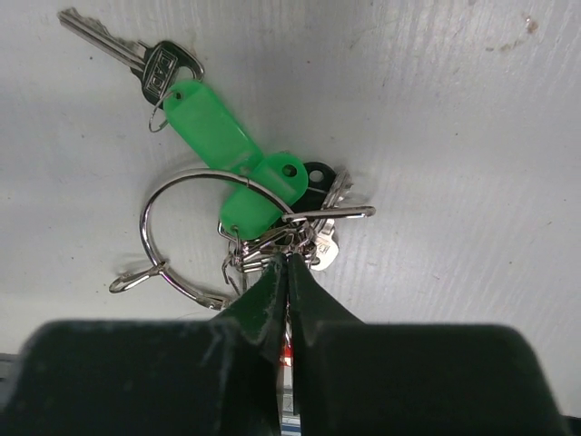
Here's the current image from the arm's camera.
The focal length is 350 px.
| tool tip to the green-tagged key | 71 millimeters |
